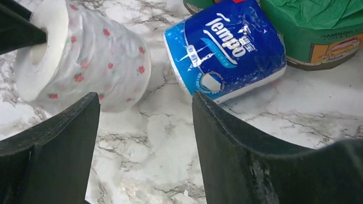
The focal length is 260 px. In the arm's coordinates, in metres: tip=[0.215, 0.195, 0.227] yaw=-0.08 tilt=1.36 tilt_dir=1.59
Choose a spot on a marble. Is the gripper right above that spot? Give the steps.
Marble: at (143, 149)
Spot straight below the gripper: (224, 148)
Gap right in the picture ≈ -0.114 m
Gap up in the picture ≈ 0.007 m
Picture right, in the arm's axes = (cos(yaw), sin(yaw)) = (cos(-0.08), sin(-0.08)) = (0.997, -0.080)
Picture up, in the arm's axes = (-sin(yaw), cos(yaw)) = (0.080, 0.997)
Move = gap right × picture right + gap up × picture up = -0.114 × (0.997, -0.080) + 0.007 × (0.080, 0.997) = (-0.113, 0.016) m
Target = tip + move = (0.215, 0.195) + (-0.113, 0.016) = (0.102, 0.211) m
Length of the move = √((-0.113)² + 0.016²) = 0.114 m
Lined up (within 0.02 m)? 0.114 ≥ 0.02, so no
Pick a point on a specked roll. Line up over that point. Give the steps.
Specked roll: at (91, 56)
Spot straight below the gripper: (224, 148)
Gap right in the picture ≈ -0.080 m
Gap up in the picture ≈ 0.067 m
Picture right, in the arm's axes = (cos(yaw), sin(yaw)) = (cos(-0.08), sin(-0.08)) = (0.997, -0.080)
Picture up, in the arm's axes = (-sin(yaw), cos(yaw)) = (0.080, 0.997)
Move = gap right × picture right + gap up × picture up = -0.080 × (0.997, -0.080) + 0.067 × (0.080, 0.997) = (-0.074, 0.073) m
Target = tip + move = (0.215, 0.195) + (-0.074, 0.073) = (0.141, 0.268) m
Length of the move = √((-0.074)² + 0.073²) = 0.104 m
Lined up before the move (within 0.02 m)? 0.104 ≥ 0.02, so no
